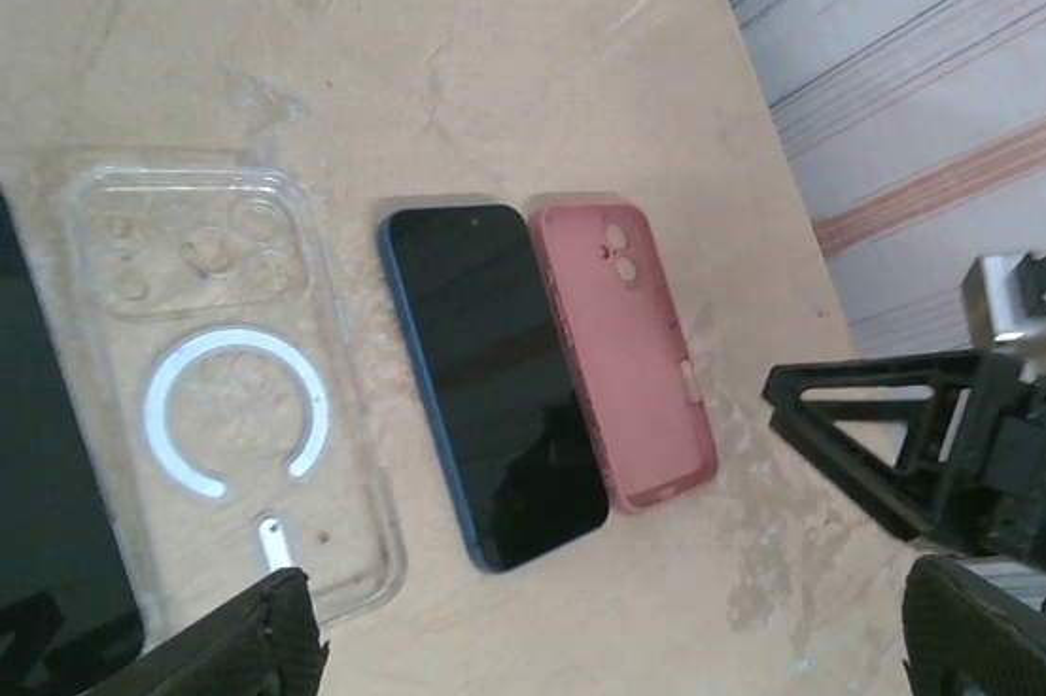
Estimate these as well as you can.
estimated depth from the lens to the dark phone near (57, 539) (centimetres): 19
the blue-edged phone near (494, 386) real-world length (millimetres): 147
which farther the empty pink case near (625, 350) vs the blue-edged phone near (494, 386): empty pink case
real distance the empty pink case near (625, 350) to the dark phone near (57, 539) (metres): 0.24
